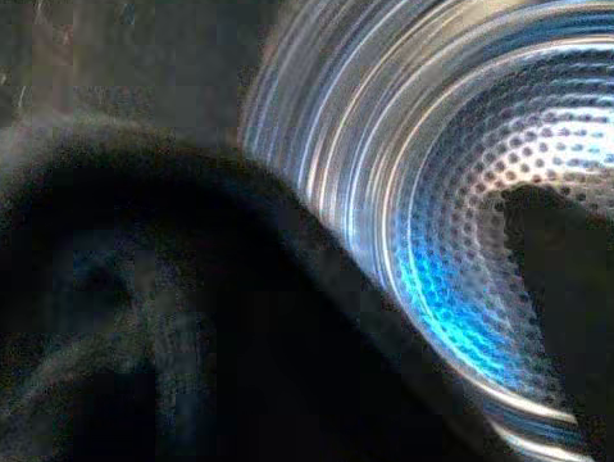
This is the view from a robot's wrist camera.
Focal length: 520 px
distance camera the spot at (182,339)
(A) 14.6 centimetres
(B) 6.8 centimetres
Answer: (B) 6.8 centimetres
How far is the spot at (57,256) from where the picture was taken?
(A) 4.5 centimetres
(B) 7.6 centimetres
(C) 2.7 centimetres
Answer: (B) 7.6 centimetres
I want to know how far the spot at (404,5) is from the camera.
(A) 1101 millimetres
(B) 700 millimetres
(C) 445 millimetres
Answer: (C) 445 millimetres
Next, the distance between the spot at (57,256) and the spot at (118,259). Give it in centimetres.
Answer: 0.9 centimetres
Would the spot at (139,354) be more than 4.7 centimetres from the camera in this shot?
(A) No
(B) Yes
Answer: (B) Yes
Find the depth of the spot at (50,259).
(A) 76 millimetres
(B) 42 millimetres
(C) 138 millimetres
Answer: (A) 76 millimetres
